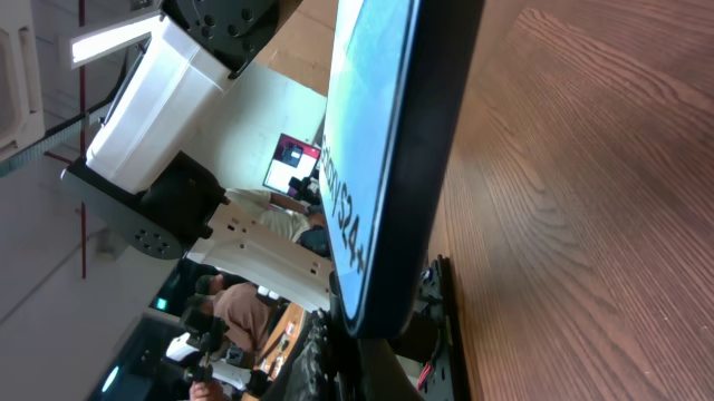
Looking through the camera, the surface at (63,124) is about 9 feet away.
Relative to the camera, the surface at (271,349) sits at a depth of 6 feet.
The segment joining the surface at (79,371) and the surface at (514,28) has a length of 15 feet.
Looking through the camera, the surface at (21,49) is about 7 feet away.
Of the surface at (514,28) and the surface at (640,172), the camera is farther from the surface at (514,28).
Seen from the camera, the surface at (79,371) lies at a depth of 11 feet.
The Euclidean distance from the surface at (63,124) to the surface at (21,49) measures 3 feet.
